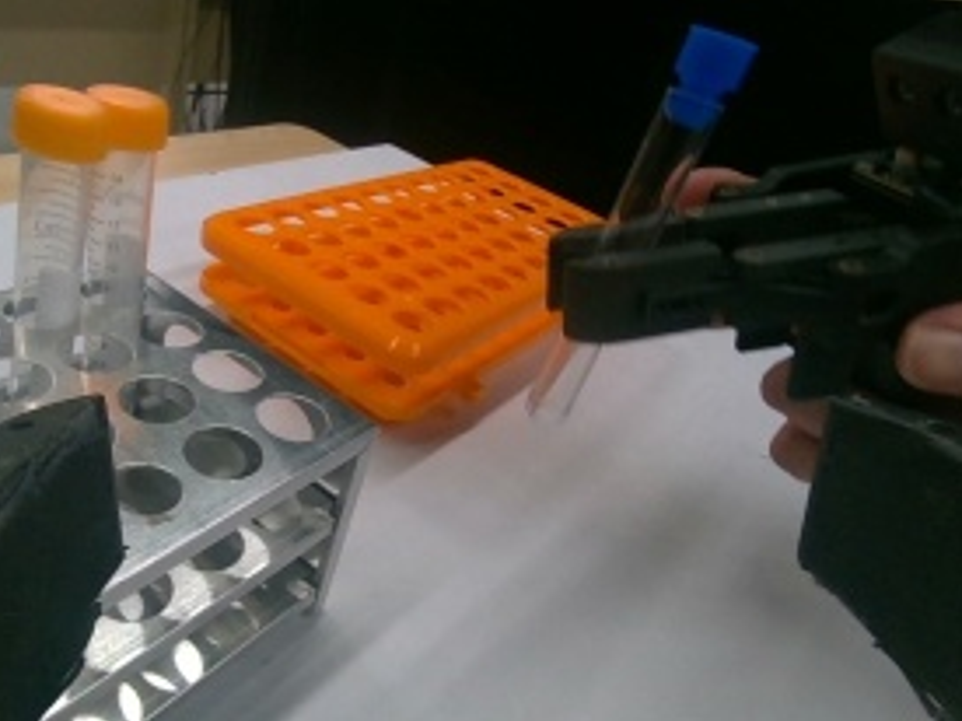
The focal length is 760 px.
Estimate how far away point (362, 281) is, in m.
0.319
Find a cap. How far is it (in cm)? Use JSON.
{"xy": [57, 120], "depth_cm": 17.0}
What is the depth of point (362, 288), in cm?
31.7
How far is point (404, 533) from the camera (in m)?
0.278
